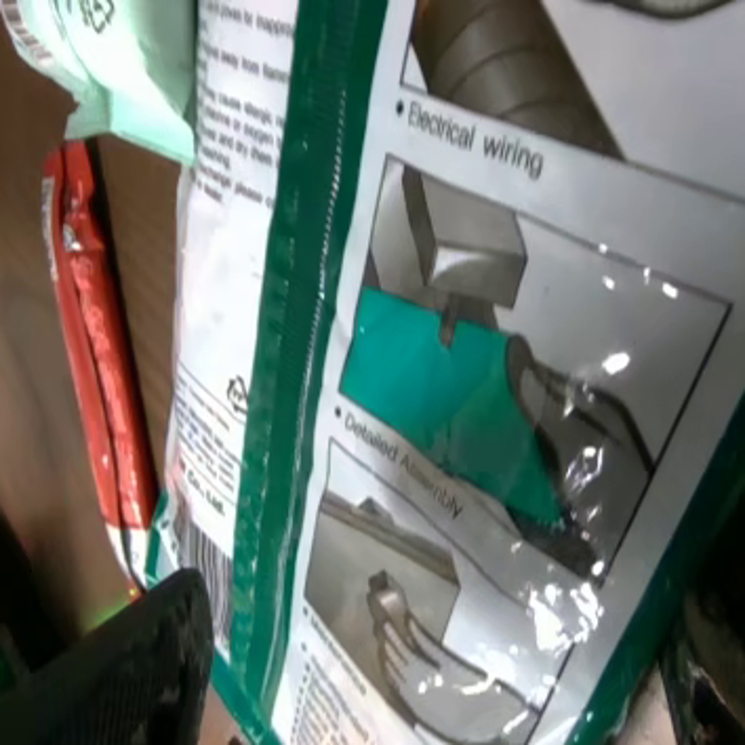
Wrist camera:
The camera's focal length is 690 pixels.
Gripper-to-green packet at [108, 45] alignment offset, please. In cm, please. Digits only. Positive means right and up. [-6.3, +7.5]
how far to strafe and how far to raise or lower to aim at the barcode at [43, 59]
In cm, please. Digits only. Count right and up as positive. [-9.2, +7.3]
Distance from the jaw tips to the green packet at [108, 45] along the approach axis in cm? Digits only. 7.5
Estimate how much forward motion is left before the fingertips draw even with the barcode at [43, 59]. In cm, please. Digits only. 10.5
